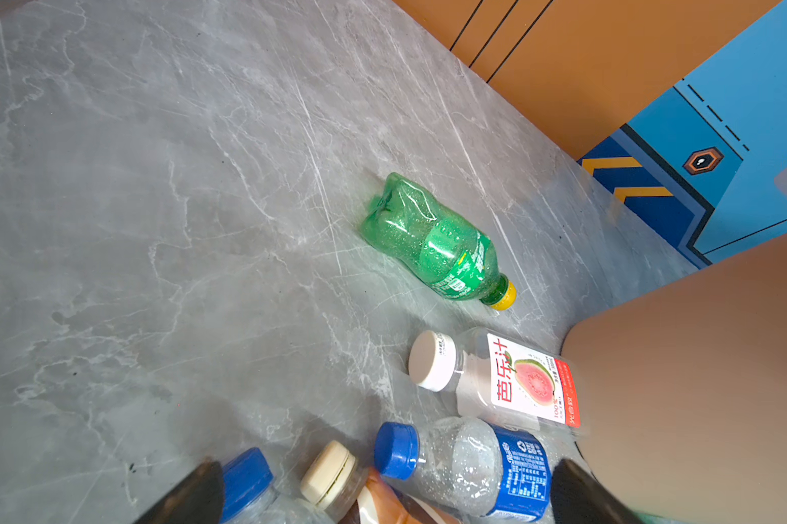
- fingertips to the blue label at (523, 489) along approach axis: 79 millimetres
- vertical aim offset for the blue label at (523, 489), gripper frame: 120 millimetres down
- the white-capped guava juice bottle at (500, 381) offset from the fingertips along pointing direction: 134 millimetres
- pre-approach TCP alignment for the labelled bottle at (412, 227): 21 millimetres to the right, 9 millimetres up
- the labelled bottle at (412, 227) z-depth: 258 millimetres
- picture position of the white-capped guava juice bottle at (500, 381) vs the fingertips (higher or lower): Higher
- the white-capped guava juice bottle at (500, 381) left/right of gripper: Right
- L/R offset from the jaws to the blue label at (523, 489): 89 millimetres to the right
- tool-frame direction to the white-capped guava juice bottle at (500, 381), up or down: Down
